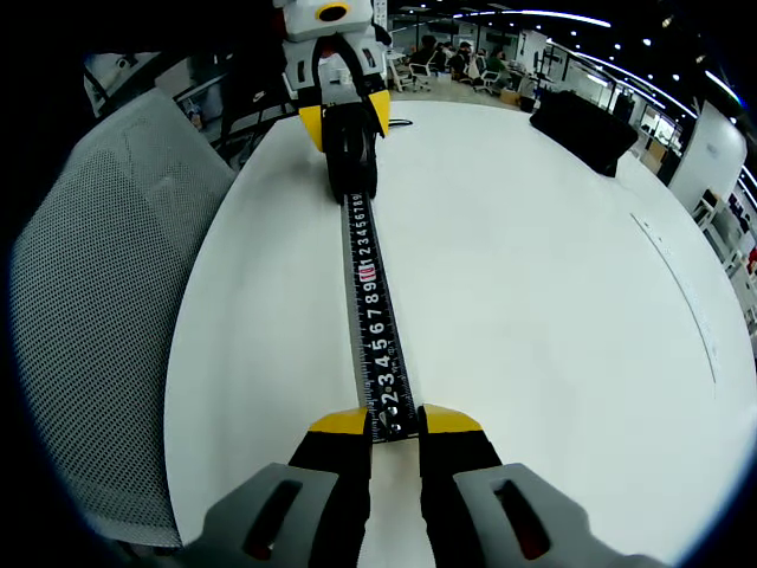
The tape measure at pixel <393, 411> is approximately 2.2 cm in width.
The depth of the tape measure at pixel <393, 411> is 11.0 cm.
